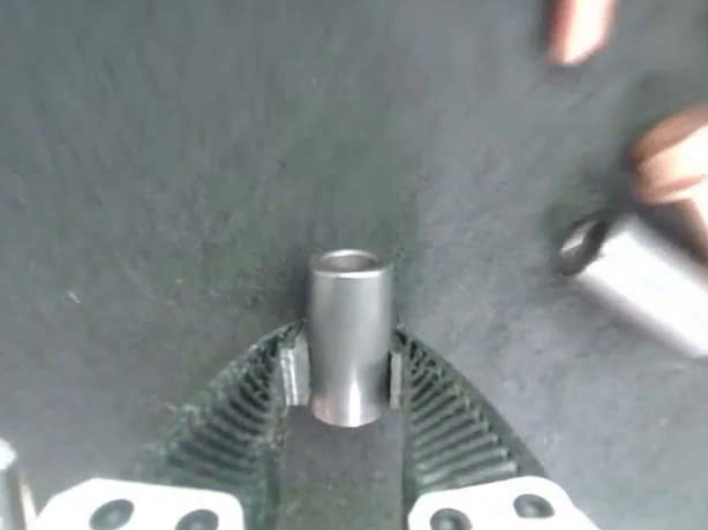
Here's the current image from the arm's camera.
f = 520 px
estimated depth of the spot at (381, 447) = 15 cm
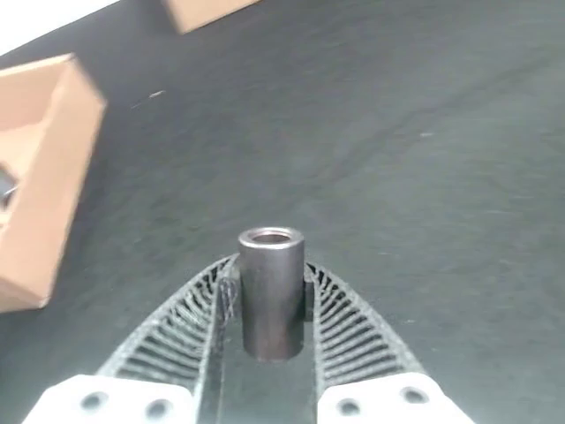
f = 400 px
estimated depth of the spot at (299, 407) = 15 cm
